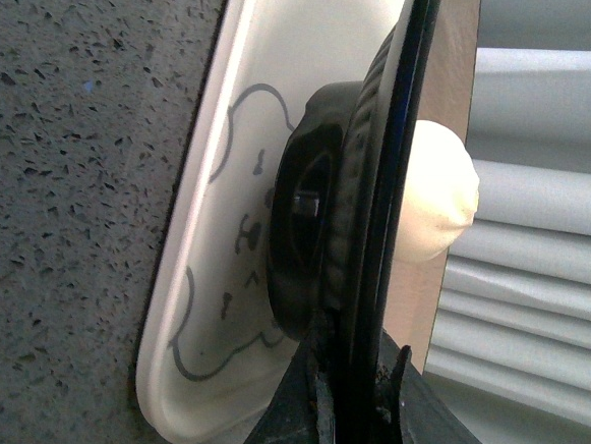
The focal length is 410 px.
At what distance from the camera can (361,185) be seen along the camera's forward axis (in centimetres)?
7.4

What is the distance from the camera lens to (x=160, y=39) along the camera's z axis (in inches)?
4.49

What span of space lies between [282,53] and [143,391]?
0.430 ft

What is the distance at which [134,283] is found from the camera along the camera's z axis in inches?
4.79

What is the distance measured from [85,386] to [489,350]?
1.151 ft

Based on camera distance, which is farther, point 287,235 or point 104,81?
point 287,235

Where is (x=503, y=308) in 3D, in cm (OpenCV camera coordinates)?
(18.9, 7.8, 36.5)

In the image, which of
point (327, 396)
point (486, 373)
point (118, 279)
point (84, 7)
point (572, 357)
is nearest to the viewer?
point (327, 396)

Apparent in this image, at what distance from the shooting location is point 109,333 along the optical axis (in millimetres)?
116

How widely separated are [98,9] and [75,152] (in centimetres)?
3.4

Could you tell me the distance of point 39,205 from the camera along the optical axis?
0.092 metres

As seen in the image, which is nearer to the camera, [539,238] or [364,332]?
[364,332]

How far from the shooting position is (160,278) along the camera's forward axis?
0.121 m

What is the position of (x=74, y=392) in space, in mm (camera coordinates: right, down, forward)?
(-60, 46, 109)

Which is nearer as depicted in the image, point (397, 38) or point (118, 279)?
point (397, 38)

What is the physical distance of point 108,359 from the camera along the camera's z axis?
0.386ft

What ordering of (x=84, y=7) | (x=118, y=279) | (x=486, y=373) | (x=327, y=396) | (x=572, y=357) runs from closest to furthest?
(x=327, y=396), (x=84, y=7), (x=118, y=279), (x=572, y=357), (x=486, y=373)

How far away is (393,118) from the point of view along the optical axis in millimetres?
67

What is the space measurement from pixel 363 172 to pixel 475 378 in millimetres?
364

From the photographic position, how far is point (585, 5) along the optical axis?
1.277 ft

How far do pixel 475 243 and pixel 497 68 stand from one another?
0.167 metres

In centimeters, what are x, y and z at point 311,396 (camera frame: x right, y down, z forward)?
(0.3, 2.9, 6.8)

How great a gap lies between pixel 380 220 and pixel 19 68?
0.079 m
